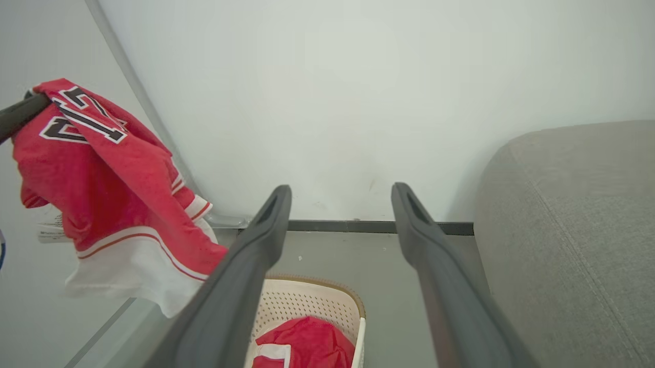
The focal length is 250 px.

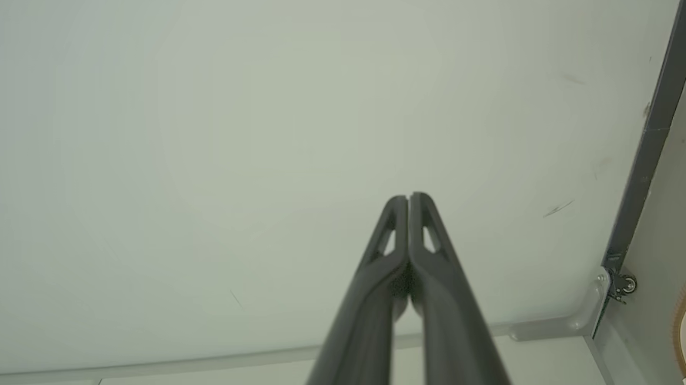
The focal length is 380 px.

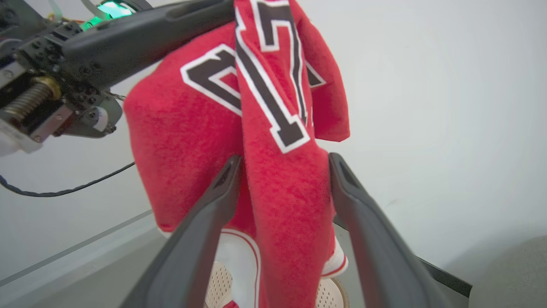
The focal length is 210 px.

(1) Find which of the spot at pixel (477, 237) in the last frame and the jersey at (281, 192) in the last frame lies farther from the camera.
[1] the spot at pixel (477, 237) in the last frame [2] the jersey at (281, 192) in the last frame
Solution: [1] the spot at pixel (477, 237) in the last frame
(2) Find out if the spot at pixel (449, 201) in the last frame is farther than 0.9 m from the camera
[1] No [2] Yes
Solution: [1] No
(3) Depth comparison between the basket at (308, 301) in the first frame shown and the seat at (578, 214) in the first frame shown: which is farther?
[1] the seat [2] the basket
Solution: [2] the basket
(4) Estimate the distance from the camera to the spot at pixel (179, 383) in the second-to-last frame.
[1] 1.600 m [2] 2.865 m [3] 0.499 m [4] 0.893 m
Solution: [4] 0.893 m
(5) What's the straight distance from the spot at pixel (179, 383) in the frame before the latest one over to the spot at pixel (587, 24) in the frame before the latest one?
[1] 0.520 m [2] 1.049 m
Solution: [2] 1.049 m
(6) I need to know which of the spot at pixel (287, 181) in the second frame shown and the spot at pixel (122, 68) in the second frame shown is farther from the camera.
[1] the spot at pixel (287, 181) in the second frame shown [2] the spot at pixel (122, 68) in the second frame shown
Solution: [1] the spot at pixel (287, 181) in the second frame shown
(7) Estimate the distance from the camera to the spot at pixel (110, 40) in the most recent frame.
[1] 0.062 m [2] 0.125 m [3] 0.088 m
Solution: [3] 0.088 m
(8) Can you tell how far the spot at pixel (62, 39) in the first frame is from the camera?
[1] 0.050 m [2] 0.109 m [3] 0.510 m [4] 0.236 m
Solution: [3] 0.510 m
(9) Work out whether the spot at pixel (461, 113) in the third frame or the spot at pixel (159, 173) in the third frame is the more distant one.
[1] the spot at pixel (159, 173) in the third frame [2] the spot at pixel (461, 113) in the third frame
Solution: [2] the spot at pixel (461, 113) in the third frame
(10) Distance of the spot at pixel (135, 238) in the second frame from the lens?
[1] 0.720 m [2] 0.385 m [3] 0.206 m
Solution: [1] 0.720 m
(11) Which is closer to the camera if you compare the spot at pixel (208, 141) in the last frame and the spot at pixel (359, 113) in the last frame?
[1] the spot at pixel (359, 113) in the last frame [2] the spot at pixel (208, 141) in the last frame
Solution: [2] the spot at pixel (208, 141) in the last frame
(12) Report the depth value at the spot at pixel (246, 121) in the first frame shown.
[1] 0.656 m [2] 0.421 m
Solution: [1] 0.656 m
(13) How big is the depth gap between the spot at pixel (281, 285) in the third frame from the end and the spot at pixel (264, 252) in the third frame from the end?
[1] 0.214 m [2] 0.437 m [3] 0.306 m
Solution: [2] 0.437 m
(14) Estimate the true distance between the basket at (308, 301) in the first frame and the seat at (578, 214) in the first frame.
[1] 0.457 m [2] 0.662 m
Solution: [1] 0.457 m
